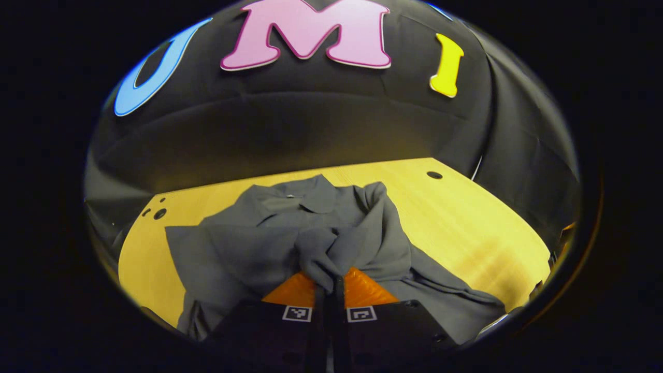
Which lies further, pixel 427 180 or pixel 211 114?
pixel 427 180

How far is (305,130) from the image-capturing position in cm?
36.7

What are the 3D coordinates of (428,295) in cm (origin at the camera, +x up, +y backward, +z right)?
(-14.1, -13.2, 11.5)

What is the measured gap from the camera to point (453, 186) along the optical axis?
0.383 metres

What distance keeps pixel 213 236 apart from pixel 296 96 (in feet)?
1.099

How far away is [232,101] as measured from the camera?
257 millimetres

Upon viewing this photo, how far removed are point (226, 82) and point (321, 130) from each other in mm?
264

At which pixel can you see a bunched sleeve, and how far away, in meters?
(321,259), 0.122 meters

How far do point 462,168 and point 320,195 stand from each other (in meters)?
0.646

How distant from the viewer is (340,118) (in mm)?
360

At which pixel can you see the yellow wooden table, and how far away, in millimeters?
(466, 223), 256 millimeters

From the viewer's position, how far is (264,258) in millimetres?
172

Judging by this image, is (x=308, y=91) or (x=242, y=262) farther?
(x=308, y=91)

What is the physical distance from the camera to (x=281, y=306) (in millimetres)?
65

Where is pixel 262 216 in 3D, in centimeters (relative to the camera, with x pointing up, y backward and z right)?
(-5.7, -29.2, -12.9)

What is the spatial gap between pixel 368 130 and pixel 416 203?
0.793ft

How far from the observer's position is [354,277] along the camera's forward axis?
0.111m

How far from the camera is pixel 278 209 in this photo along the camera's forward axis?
0.316 meters

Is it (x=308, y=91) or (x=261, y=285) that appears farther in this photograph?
(x=308, y=91)

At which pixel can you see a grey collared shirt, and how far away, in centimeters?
(248,248), 18.2 centimeters
